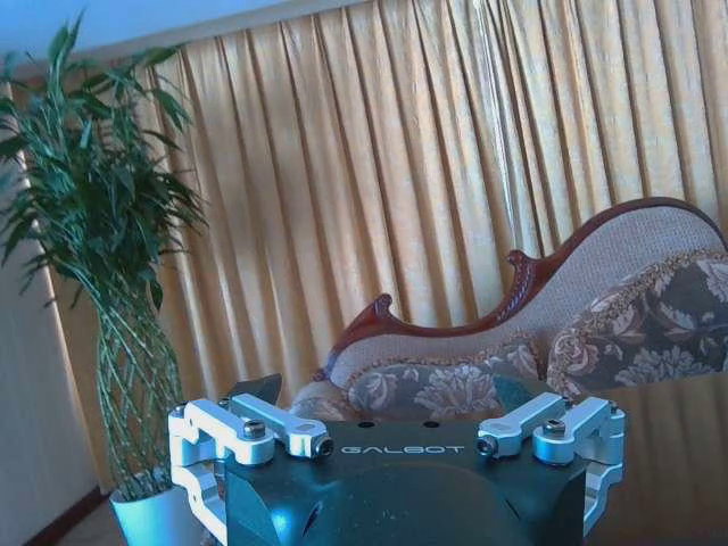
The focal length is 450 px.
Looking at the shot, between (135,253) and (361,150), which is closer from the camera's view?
(135,253)

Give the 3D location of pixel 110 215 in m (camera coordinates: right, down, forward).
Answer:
(-0.950, -0.238, 1.656)

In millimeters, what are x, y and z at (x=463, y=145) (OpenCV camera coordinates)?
(499, -689, 2293)

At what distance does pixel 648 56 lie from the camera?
225.1cm

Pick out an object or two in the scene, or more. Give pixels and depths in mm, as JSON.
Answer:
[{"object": "potted plant", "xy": [108, 284], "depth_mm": 1715}]

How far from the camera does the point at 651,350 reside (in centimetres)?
146.7

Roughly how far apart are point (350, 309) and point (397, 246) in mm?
418

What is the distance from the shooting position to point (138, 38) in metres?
2.16

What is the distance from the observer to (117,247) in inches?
66.10

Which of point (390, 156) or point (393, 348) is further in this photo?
point (390, 156)

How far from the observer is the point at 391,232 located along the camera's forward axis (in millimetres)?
2353

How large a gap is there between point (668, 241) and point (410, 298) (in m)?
1.17

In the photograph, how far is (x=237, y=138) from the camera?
93.47 inches

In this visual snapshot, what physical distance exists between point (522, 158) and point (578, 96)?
43.2cm

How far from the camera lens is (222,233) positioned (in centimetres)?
241.0

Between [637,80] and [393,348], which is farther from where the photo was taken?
[637,80]

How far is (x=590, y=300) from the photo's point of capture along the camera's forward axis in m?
1.67

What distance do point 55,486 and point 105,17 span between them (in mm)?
2245
